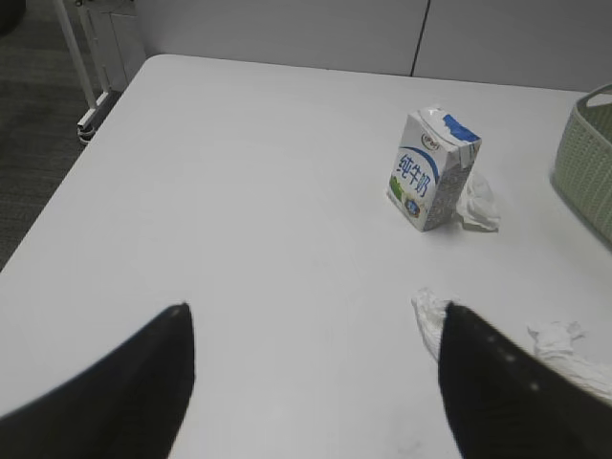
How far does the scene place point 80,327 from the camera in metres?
0.390

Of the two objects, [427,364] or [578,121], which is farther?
[578,121]

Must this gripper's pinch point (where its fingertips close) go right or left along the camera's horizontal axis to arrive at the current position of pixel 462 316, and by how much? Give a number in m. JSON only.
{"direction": "right", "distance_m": 0.033}

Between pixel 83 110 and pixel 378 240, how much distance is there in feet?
5.580

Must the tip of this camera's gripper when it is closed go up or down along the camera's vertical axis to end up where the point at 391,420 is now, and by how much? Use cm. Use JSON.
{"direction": "down", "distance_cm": 11.9}

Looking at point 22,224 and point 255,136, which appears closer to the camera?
point 255,136

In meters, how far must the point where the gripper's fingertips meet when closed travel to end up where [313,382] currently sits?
0.266

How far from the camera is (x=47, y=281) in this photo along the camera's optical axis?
419 mm

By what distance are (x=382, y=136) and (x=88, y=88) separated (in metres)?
1.417

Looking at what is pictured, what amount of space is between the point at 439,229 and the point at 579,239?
14.5cm

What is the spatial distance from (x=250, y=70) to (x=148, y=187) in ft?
0.925

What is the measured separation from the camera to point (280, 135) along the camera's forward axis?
0.593 metres

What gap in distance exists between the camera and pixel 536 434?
0.073 m

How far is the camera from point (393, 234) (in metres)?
0.483

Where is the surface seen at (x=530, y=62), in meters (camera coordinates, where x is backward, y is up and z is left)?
(-0.687, 0.223, -0.321)

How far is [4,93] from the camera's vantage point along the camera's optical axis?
187.9 centimetres

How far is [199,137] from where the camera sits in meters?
0.580

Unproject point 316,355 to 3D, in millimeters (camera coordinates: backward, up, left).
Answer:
(-384, -114, -6)

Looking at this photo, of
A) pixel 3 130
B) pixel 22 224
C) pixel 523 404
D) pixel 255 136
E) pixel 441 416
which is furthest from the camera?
pixel 3 130

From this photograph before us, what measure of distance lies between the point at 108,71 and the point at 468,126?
5.253ft

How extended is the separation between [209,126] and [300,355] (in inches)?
13.12

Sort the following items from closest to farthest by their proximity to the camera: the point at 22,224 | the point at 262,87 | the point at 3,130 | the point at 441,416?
the point at 441,416 → the point at 262,87 → the point at 22,224 → the point at 3,130

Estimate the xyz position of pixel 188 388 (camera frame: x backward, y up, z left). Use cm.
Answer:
(-11.5, -4.2, 2.9)

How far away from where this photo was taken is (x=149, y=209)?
1.601ft

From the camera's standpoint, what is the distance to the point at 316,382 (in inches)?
14.47

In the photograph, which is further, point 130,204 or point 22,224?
point 22,224

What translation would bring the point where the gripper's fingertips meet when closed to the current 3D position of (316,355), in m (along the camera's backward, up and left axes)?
(-0.264, -0.081, -0.004)
